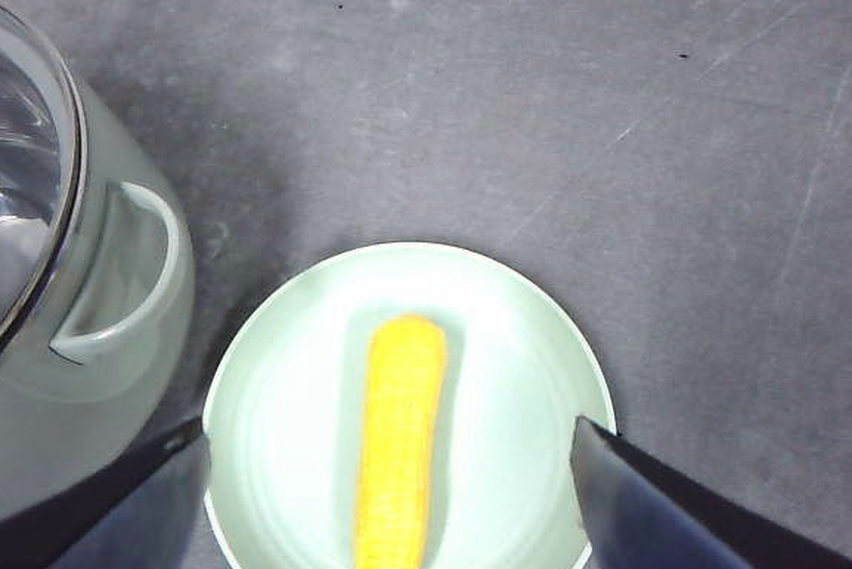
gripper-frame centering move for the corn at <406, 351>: right 0.8 centimetres / down 6.4 centimetres
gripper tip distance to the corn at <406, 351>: 18.7 centimetres
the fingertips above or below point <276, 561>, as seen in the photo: above
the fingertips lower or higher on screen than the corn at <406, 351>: lower
